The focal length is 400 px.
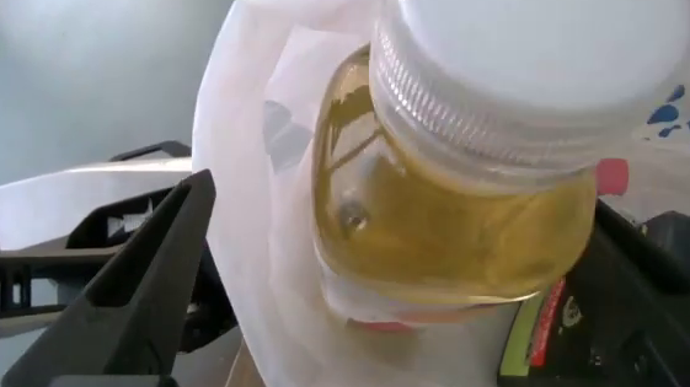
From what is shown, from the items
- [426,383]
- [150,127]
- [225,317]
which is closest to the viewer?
[426,383]

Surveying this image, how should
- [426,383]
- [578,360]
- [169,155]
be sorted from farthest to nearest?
[169,155] → [426,383] → [578,360]

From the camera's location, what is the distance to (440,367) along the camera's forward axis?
0.184 m

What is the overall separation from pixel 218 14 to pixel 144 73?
28.9 cm

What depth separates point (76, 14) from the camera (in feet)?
3.934

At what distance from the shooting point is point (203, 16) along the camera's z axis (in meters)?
1.205

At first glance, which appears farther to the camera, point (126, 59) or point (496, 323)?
point (126, 59)

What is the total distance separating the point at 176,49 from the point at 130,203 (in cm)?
61.7

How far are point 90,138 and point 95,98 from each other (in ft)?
0.410

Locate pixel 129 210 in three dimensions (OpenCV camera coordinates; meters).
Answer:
(-0.391, 0.031, 0.722)

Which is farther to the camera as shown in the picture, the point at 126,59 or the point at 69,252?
the point at 126,59

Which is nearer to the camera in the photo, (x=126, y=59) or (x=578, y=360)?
(x=578, y=360)

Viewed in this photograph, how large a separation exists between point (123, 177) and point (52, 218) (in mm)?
140

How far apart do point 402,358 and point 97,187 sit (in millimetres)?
735

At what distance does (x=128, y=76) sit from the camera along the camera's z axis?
1.108m

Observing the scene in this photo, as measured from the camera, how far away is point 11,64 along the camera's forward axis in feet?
3.658

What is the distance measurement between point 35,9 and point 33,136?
1.535 feet

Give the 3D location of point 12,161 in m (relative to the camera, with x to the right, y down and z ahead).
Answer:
(-0.837, -0.081, 0.994)

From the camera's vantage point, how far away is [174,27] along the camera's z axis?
46.65 inches

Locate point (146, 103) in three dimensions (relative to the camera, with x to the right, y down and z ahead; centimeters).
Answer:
(-53.2, -24.2, 107.4)

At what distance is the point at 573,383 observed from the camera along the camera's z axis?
139mm

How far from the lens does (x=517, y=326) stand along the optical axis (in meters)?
0.186

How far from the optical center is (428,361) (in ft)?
0.604
